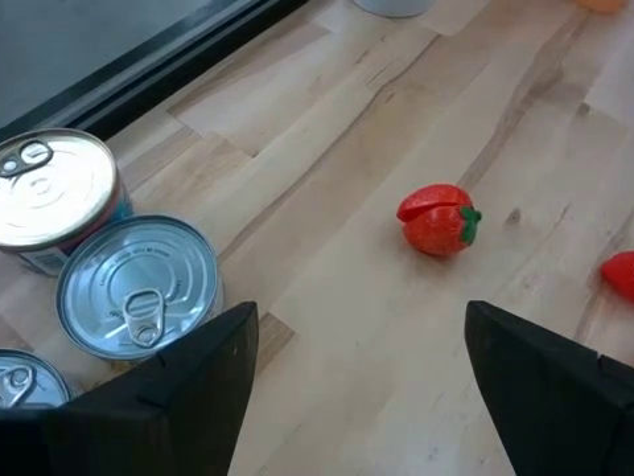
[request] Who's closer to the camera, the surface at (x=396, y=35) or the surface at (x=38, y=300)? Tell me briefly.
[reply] The nearer one is the surface at (x=38, y=300).
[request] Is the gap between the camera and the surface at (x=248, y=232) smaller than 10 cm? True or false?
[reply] false
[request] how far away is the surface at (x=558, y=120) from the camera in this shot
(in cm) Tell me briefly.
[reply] Depth: 35.7 cm.
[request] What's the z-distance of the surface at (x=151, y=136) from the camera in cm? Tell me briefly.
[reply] 32.9 cm or so.
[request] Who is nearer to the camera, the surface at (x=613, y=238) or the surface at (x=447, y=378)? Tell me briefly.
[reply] The closer one is the surface at (x=447, y=378).
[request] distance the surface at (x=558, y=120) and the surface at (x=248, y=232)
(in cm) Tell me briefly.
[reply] Around 27.6 cm, point to point.
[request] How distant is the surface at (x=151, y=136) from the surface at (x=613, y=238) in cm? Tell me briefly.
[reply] They're about 34.9 cm apart.
